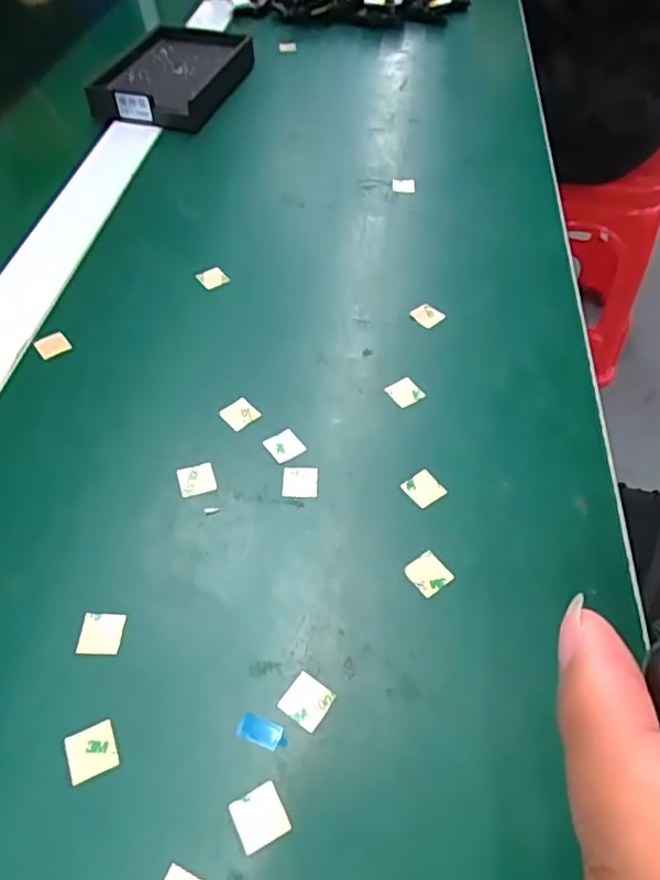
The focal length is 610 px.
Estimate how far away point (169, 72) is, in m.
0.499
